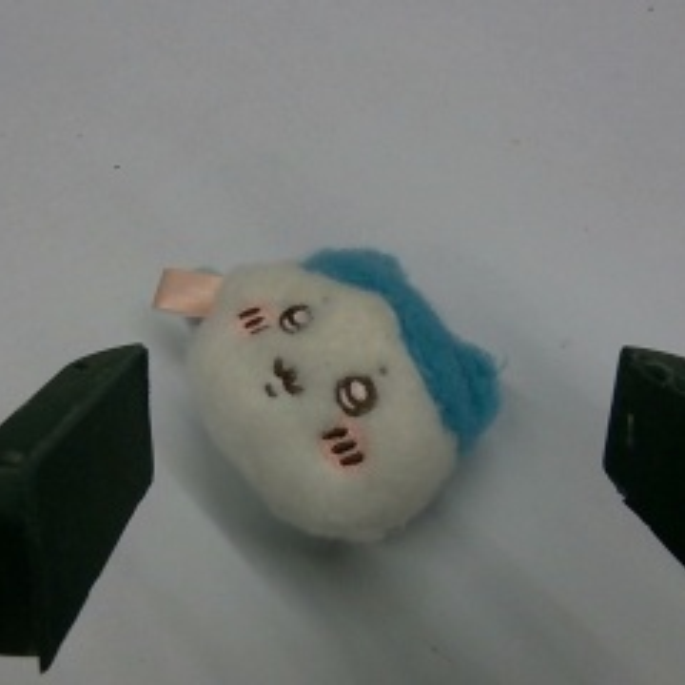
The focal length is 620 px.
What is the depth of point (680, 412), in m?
0.073
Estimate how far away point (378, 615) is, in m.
0.126
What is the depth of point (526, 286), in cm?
16.3
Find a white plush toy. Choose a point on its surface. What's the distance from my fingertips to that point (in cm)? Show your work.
Where the fingertips would meet: pixel (373, 378), depth ≈ 11.2 cm
White plush toy: pixel (335, 415), depth ≈ 11.2 cm
Ahead = object depth - fingertip depth = 11.2 - 11.2 = 0.0 cm
Right of the fingertips ≈ -0.7 cm
Down from the fingertips ≈ 0.7 cm
Distance = sqrt(ahead^2 + right^2 + down^2) = sqrt(0.0^2 + (-0.7)^2 + 0.7^2) = 1.0 cm
